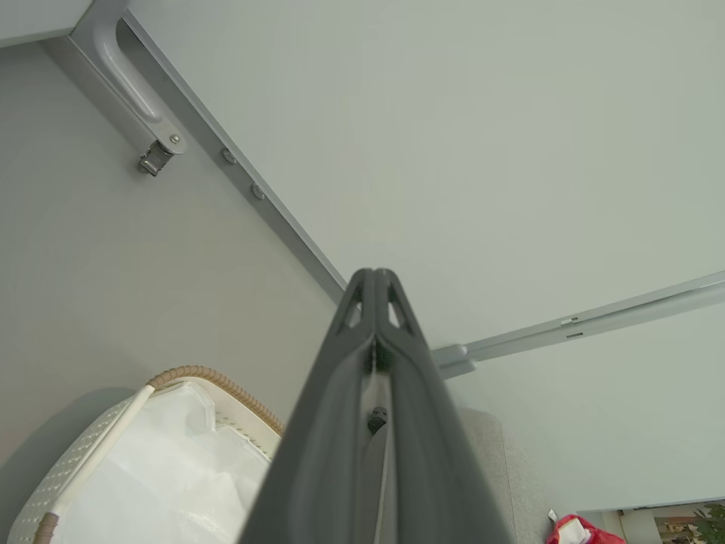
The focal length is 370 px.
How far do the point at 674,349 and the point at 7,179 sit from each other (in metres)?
1.297

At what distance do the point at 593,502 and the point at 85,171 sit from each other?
1.758m

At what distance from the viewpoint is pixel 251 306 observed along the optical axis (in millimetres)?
742

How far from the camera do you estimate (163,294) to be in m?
0.590

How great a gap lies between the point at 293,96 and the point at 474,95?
0.314 metres

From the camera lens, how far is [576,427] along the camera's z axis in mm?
1046

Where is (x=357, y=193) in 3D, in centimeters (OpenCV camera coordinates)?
(-0.9, -15.8, 74.9)

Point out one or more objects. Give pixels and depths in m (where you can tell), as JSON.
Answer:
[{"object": "clothing", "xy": [578, 532]}, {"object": "basket", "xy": [105, 446], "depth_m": 0.310}]

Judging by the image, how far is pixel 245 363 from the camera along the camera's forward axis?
0.669 metres

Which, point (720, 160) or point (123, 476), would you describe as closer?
point (123, 476)

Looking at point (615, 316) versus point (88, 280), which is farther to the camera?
point (615, 316)

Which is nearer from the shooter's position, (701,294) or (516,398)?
(701,294)

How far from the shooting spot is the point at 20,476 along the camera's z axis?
35.8cm

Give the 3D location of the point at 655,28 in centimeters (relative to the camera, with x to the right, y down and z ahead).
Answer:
(41.2, -34.3, 50.2)

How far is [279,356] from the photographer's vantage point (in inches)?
29.52

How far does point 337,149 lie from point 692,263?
736 millimetres

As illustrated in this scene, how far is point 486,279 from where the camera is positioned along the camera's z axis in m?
0.815

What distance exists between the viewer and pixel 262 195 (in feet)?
2.580
